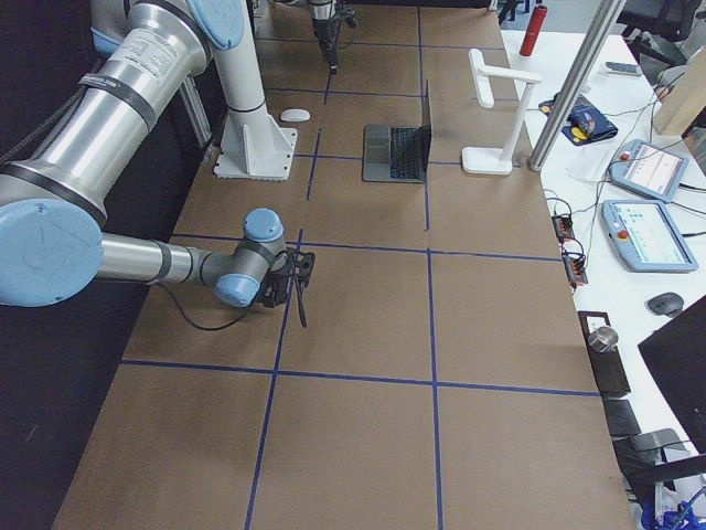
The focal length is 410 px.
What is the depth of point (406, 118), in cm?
161.3
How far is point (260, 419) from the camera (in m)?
0.960
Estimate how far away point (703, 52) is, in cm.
149.8
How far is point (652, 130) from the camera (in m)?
1.714
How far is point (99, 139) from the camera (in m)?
0.483
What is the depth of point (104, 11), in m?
0.628
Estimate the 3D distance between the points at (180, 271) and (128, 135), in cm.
32.8
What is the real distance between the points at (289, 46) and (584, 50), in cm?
131.1
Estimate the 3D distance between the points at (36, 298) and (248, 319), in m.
0.693
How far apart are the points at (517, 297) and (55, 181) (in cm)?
107.8
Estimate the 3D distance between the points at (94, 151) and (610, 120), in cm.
192.2
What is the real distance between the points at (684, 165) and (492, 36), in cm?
101.9
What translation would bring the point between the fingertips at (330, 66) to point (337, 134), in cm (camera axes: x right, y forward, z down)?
1.7, 15.9, 18.3
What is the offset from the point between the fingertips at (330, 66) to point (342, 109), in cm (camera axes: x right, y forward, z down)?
3.6, 23.4, 6.2
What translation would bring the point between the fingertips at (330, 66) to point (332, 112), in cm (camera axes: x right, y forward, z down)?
-0.4, 23.4, 7.1
